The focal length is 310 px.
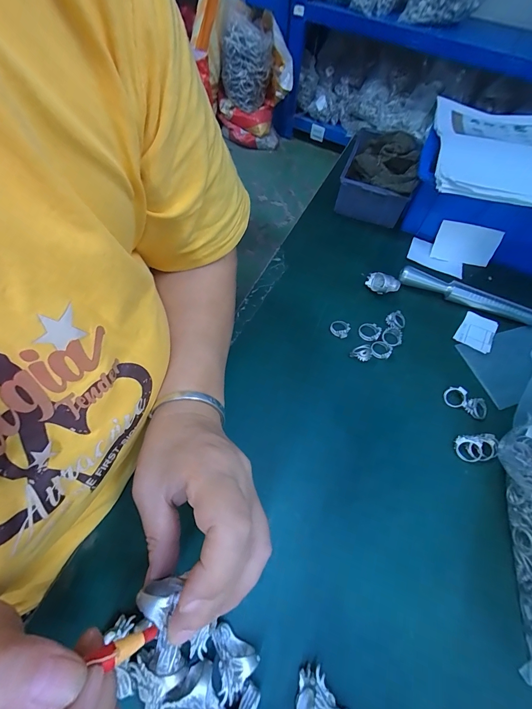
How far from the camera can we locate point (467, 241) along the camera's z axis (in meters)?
0.401

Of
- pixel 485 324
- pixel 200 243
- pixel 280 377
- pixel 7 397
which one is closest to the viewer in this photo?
pixel 7 397

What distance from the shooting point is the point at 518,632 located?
0.235 m

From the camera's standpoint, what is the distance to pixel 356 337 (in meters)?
0.353

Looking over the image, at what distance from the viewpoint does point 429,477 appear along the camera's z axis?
11.33 inches

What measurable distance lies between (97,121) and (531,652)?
0.424 meters

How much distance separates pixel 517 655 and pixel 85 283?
0.379 meters

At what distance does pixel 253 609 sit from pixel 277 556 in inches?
1.48

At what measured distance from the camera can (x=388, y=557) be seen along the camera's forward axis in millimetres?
252

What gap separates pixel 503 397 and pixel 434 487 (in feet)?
0.431

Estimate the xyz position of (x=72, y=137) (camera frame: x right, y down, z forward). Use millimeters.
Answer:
(-75, -84, 120)

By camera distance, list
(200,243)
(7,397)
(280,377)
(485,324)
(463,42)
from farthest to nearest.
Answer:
1. (463,42)
2. (485,324)
3. (280,377)
4. (200,243)
5. (7,397)

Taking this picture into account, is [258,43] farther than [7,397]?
Yes

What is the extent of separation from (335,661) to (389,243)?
1.448 ft

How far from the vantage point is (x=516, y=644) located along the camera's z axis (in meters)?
0.232

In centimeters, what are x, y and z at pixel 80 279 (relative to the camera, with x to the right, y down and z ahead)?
(-8.5, -3.5, 14.3)

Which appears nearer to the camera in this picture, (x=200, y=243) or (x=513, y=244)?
(x=200, y=243)

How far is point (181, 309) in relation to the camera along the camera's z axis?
247 millimetres

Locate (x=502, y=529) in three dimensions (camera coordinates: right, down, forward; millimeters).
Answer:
(206, 153, 272)

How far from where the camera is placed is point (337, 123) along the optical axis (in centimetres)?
201.8

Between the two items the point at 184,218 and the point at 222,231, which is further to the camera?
the point at 222,231

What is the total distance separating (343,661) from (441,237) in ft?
1.459

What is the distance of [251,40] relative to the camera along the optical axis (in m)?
1.917
